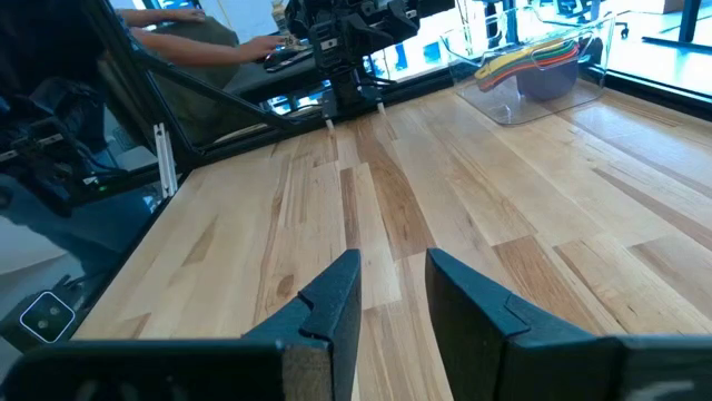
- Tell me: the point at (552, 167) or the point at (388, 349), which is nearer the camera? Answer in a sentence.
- Of the point at (552, 167) and the point at (388, 349), nearest the camera position is the point at (388, 349).
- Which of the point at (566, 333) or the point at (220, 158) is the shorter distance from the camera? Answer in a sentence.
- Between the point at (566, 333) and the point at (220, 158), the lens is nearest to the point at (566, 333).
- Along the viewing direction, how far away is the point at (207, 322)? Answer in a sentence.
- From the viewpoint of this photo, the point at (207, 322) is 34.7 centimetres away.
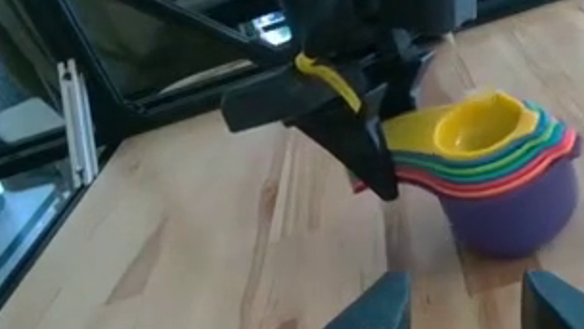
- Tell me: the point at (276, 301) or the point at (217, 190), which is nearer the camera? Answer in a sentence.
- Of the point at (276, 301) and the point at (217, 190), nearest the camera position is the point at (276, 301).
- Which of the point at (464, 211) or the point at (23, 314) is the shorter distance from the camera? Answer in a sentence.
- Between the point at (464, 211) and the point at (23, 314), the lens is nearest to the point at (464, 211).
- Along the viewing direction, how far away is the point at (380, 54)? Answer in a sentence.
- From the viewpoint of this photo, the point at (380, 54) is 36.3 centimetres away.
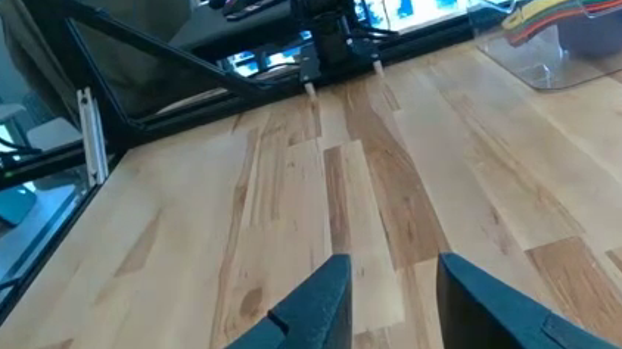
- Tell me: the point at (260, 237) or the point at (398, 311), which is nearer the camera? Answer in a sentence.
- Of the point at (260, 237) and the point at (398, 311), nearest the camera position is the point at (398, 311).
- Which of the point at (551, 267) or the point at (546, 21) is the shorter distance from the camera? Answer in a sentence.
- Between the point at (551, 267) and the point at (546, 21), the lens is nearest to the point at (551, 267).
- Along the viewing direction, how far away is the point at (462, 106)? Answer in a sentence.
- From the viewpoint of this photo, the point at (462, 106) is 52.7 centimetres away.
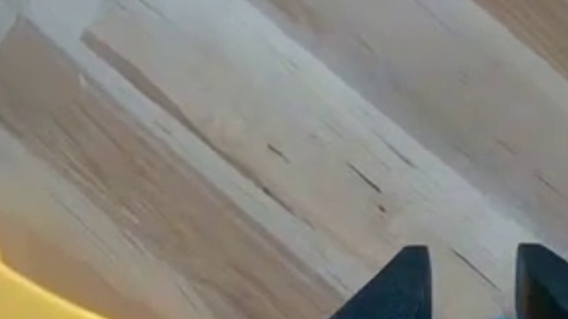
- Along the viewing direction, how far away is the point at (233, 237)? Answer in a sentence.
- From the viewpoint of this photo, the point at (233, 237) is 22.8 centimetres away.
